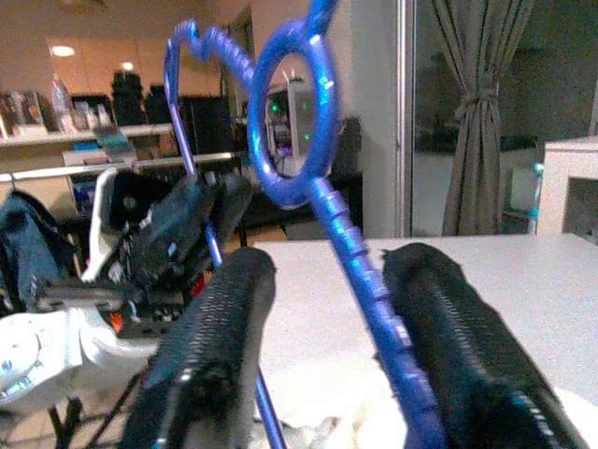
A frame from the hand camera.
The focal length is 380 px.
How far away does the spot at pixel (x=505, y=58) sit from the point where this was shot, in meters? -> 1.224 meters
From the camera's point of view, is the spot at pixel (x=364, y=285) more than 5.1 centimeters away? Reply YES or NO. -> YES
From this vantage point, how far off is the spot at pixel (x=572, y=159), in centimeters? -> 89.0 centimeters
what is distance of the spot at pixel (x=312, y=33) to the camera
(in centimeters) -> 9.0 centimeters
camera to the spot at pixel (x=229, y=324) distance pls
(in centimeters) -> 6.6 centimeters
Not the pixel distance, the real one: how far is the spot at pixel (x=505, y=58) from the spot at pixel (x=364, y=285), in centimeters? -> 143.3 centimeters
